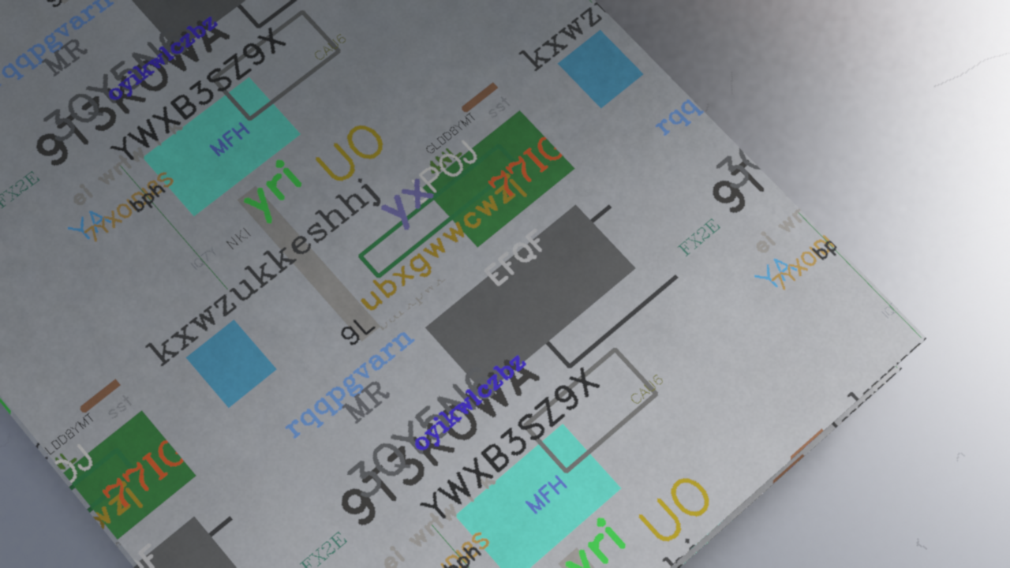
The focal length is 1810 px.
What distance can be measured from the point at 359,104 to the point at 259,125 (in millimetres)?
24

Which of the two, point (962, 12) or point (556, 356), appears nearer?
point (556, 356)

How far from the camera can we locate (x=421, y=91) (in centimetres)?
43.3

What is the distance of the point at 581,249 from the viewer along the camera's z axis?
1.380 ft

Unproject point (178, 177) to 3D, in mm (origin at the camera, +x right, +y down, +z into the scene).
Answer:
(-77, -25, 425)

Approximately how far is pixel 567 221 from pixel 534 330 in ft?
0.092

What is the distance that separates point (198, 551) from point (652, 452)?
0.103m

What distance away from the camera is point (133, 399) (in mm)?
407

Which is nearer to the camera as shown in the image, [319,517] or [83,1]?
[319,517]

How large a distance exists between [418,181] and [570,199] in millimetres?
36

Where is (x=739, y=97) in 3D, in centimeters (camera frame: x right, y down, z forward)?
(6.0, -4.8, 46.2)

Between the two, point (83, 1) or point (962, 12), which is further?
point (962, 12)

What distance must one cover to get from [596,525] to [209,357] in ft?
0.314

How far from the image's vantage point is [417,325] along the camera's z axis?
0.414 meters

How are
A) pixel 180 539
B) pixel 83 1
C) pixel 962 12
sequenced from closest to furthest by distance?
pixel 180 539, pixel 83 1, pixel 962 12

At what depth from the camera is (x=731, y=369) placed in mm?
412

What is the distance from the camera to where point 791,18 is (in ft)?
1.541

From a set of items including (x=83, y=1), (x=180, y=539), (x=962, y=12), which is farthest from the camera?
(x=962, y=12)

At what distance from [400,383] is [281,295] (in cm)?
3.5

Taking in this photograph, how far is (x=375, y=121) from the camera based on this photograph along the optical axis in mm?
430

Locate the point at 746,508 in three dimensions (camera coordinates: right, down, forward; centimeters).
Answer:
(5.7, 5.3, 42.8)

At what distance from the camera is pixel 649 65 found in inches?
17.17

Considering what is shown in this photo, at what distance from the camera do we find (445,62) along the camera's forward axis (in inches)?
17.14
